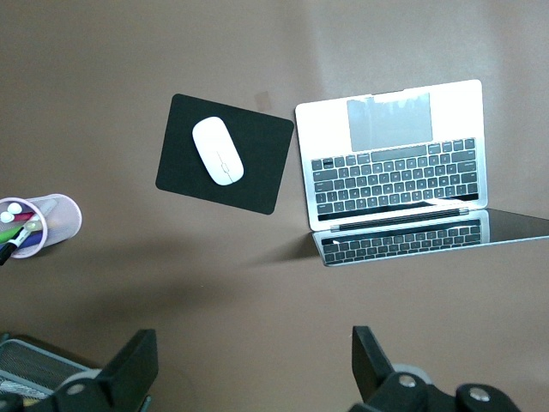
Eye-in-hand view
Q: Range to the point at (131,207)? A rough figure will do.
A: 57 centimetres
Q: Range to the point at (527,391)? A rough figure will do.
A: 60 centimetres
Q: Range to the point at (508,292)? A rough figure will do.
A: 58 centimetres
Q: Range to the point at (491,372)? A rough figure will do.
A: 60 centimetres
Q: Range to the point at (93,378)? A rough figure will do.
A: 11 centimetres
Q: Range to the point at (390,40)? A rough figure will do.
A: 53 centimetres
